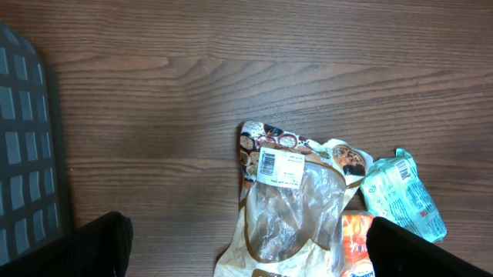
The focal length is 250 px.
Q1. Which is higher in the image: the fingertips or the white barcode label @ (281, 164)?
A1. the white barcode label @ (281, 164)

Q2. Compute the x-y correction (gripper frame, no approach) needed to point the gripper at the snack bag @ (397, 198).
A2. 189 millimeters to the right, 133 millimeters down

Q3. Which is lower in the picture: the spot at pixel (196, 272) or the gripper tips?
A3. the spot at pixel (196, 272)

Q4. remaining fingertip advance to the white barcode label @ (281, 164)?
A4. 160 millimeters

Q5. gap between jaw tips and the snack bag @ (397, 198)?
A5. 291 millimeters

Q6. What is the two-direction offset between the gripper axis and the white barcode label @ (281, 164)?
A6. 37 millimeters to the right, 71 millimeters down

